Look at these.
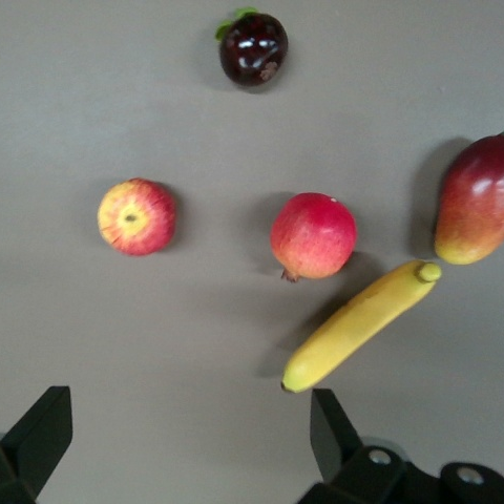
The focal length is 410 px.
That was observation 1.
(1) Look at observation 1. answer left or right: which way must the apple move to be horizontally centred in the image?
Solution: right
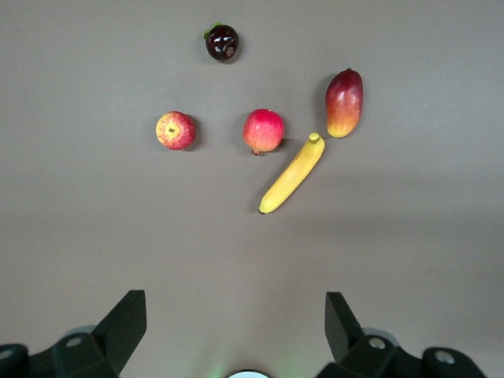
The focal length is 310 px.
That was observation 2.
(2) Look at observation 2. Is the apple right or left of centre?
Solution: left
